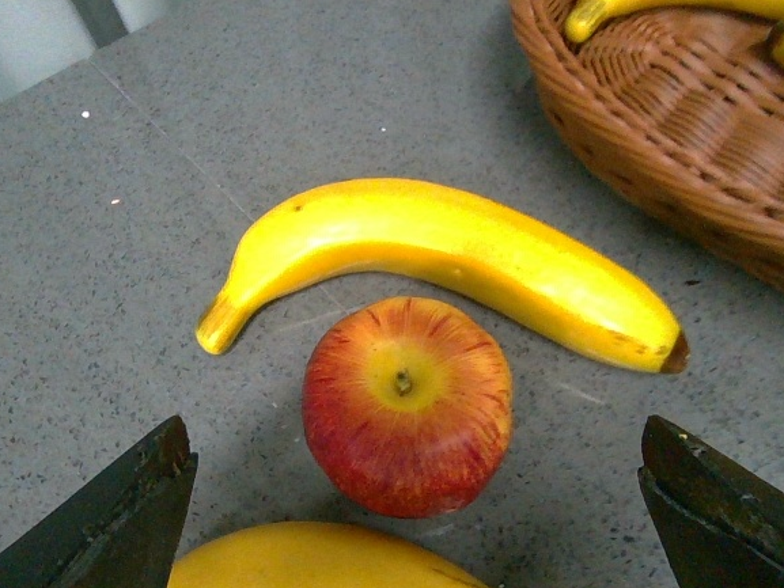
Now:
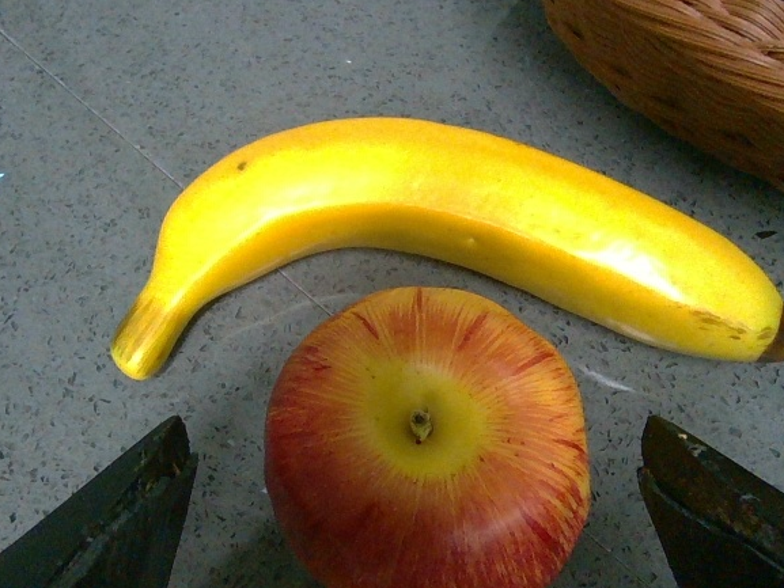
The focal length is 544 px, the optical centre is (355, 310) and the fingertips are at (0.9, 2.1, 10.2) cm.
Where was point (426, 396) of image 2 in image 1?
[407, 363]
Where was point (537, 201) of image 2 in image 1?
[505, 246]
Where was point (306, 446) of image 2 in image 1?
[329, 386]
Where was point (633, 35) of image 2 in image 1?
[587, 133]
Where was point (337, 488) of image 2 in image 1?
[346, 411]
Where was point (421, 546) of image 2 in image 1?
[394, 448]
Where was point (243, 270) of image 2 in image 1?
[293, 282]
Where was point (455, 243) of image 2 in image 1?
[447, 273]
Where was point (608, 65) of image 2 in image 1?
[580, 146]
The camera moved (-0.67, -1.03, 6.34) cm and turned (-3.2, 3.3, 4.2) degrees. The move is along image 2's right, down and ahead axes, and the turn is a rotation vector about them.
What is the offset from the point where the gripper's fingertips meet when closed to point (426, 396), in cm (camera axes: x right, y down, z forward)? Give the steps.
In image 1: (407, 363)
Lens distortion: small
With the camera's turn undone = (407, 363) rotated by (3.2, -3.3, -4.2) degrees = (378, 330)
Shift in y = 330 − 396 = -66 px
Pixels from centre = 330 − 310 = 20 px
Depth = (focal length × move down − pixels from centre × move ahead) / shift = (544 × (-1.03) − 20 × 6.34) / (-66) = (-560.32 − 126.8) / (-66) = -687.12 / (-66) = 10.4 cm
Right of the camera = (x − centre x) × depth / focal length = (426 − 355) × 10.4 / 544 = 1.4 cm
Down from the camera = (y − centre y) × depth / focal length = (396 − 310) × 10.4 / 544 = 1.6 cm
From the fingertips = (right, down, depth) − fingertips = (1.4, 1.6, 10.4) − (0.9, 2.1, 10.2) = (0.5, -0.5, 0.2) cm
Between the fingers? yes
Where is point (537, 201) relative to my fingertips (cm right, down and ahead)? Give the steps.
In image 1: (505, 246)
Lens distortion: small
With the camera's turn undone = (505, 246) rotated by (3.2, -3.3, -4.2) degrees = (467, 206)
Shift in x = 467 − 537 = -70 px
Pixels from centre = 467 − 355 = 112 px
Depth = (focal length × move right − pixels from centre × move ahead) / shift = (544 × (-0.67) − 112 × 6.34) / (-70) = (-364.48 − 710.08) / (-70) = -1074.56 / (-70) = 15.4 cm
Right of the camera = (x − centre x) × depth / focal length = (537 − 355) × 15.4 / 544 = 5.2 cm
Down from the camera = (y − centre y) × depth / focal length = (201 − 310) × 15.4 / 544 = -3.1 cm
From the fingertips = (right, down, depth) − fingertips = (5.2, -3.1, 15.4) − (0.9, 2.1, 10.2) = (4.3, -5.2, 5.2) cm
Between the fingers? no
